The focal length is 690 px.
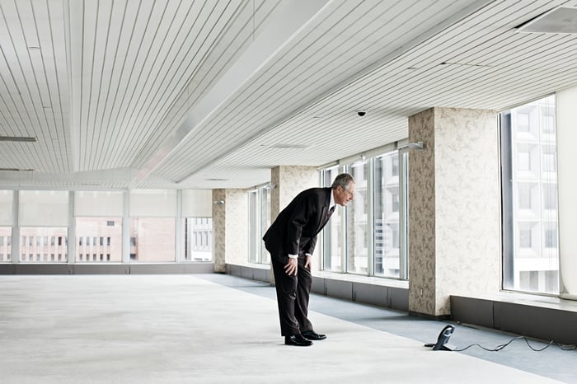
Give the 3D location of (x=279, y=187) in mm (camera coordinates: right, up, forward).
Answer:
(-190, 99, 15086)

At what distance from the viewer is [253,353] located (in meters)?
5.52

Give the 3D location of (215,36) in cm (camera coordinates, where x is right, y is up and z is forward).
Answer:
(-67, 142, 628)

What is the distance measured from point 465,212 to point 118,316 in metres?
4.53

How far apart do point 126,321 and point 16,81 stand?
2971 millimetres

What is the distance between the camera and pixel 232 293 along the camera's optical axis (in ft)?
40.7

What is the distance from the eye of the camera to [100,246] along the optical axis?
71.8ft

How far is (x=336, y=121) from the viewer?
9.66 meters

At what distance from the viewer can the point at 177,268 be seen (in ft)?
71.3

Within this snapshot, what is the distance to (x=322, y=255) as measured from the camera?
1552 centimetres

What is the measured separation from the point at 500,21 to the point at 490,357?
264 cm

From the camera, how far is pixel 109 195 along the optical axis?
71.9ft

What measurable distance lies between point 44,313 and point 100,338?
278cm

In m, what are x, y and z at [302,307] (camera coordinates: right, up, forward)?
(0.13, -1.01, 6.03)

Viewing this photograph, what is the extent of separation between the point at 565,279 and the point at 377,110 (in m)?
3.05

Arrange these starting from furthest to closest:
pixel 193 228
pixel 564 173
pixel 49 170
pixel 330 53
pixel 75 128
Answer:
pixel 193 228
pixel 49 170
pixel 75 128
pixel 564 173
pixel 330 53

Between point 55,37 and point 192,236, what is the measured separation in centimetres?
1711

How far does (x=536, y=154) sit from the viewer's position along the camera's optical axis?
8422 mm

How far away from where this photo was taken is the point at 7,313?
8.93 meters

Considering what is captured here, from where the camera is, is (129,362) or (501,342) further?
(501,342)

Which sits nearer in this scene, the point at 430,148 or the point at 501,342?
the point at 501,342

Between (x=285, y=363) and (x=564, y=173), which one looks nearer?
(x=285, y=363)

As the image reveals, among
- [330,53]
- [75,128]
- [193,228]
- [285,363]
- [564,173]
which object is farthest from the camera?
[193,228]
